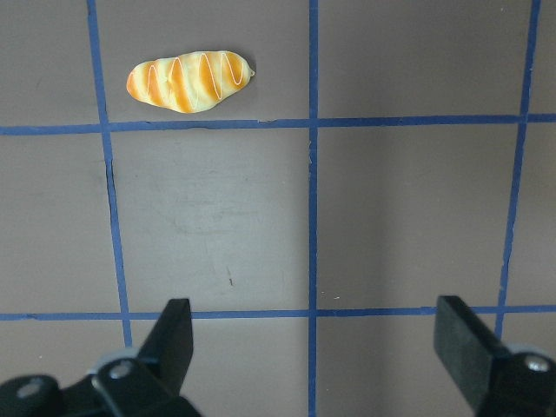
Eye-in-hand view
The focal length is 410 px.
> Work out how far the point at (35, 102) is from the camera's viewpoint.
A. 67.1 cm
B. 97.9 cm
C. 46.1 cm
C
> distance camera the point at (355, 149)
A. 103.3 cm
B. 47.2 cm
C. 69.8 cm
B
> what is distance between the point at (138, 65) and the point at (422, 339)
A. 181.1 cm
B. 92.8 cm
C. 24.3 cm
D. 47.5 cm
D
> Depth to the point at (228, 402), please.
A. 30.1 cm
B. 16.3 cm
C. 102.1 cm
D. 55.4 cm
D
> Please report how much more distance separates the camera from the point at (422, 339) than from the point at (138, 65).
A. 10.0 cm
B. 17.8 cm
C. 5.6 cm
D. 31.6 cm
A
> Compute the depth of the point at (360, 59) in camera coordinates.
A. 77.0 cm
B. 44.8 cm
B
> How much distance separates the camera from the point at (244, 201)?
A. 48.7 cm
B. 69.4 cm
A
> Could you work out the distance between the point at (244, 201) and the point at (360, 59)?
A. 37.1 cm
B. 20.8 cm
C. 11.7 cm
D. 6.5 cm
B
